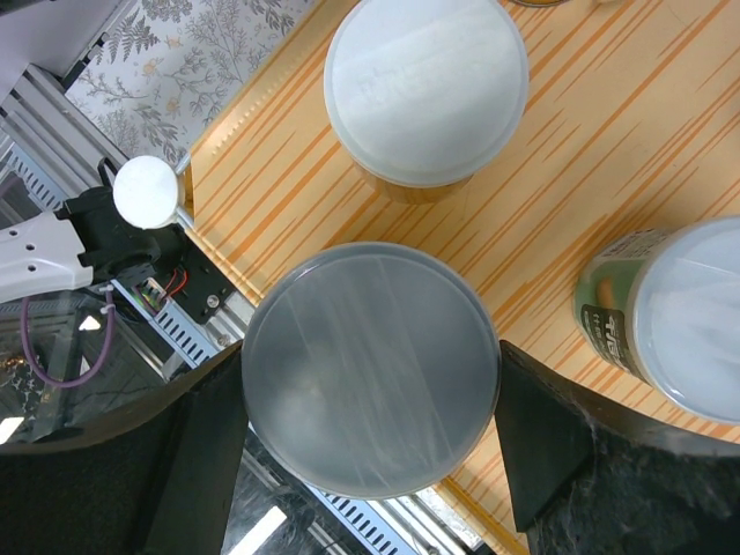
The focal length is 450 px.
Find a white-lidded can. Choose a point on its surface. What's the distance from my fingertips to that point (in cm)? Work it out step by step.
Where the fingertips would meet: at (371, 339), depth ≈ 14.9 cm
White-lidded can: at (428, 75), depth ≈ 13.5 cm
Ahead = object depth - fingertip depth = 13.5 - 14.9 = -1.4 cm
Right of the fingertips ≈ 1.7 cm
Down from the fingertips ≈ -8.1 cm
Total distance = sqrt(ahead^2 + right^2 + down^2) = sqrt((-1.4)^2 + 1.7^2 + (-8.1)^2) = 8.4 cm
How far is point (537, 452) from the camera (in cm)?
9.6
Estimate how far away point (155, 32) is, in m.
0.563
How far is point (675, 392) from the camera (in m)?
0.146
